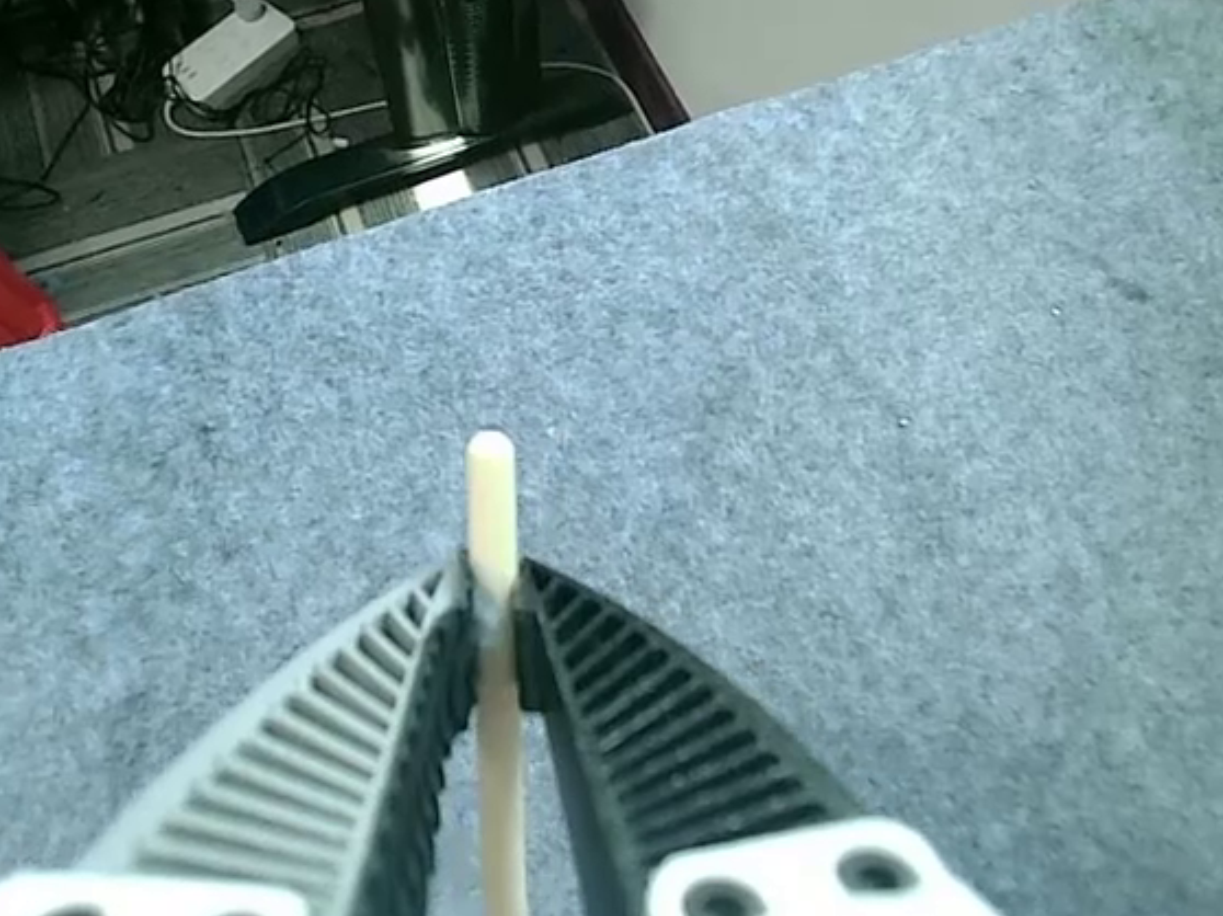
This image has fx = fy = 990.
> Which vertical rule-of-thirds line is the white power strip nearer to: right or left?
Left.
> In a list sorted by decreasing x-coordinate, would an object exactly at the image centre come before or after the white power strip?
Before.
